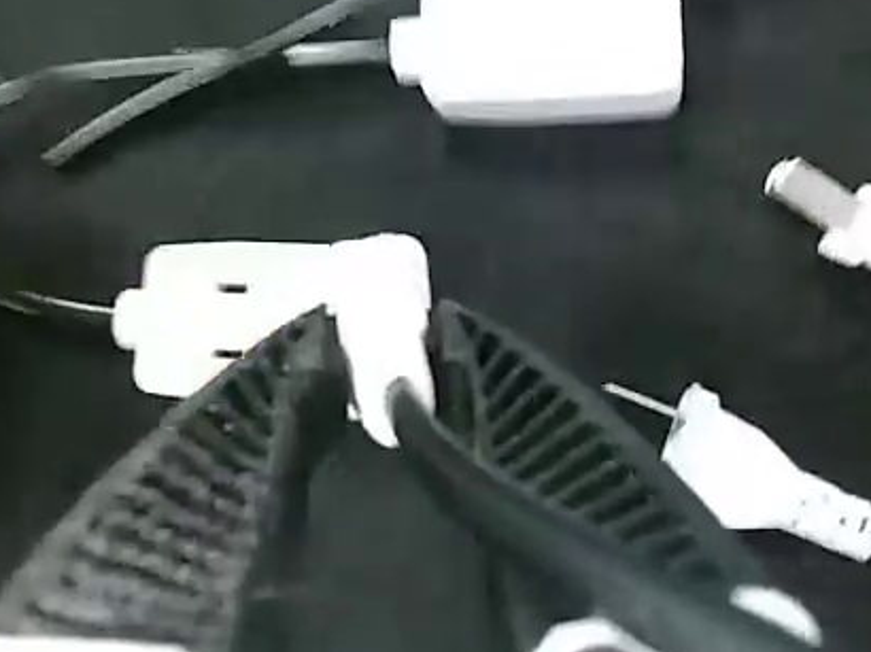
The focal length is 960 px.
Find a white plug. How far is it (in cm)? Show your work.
Pixel: (755, 489)
Edges: (672, 427), (864, 559)
Size in the image = sqrt((864 - 672)**2 + (559 - 427)**2) = 233 px
Physical size ~ 3.9 cm
Depth = focal length * physical size / size in the image = 960 * 3.9 / 233 = 16.1 cm
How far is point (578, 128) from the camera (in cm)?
19.6
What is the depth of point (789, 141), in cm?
19.0
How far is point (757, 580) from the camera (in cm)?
8.4
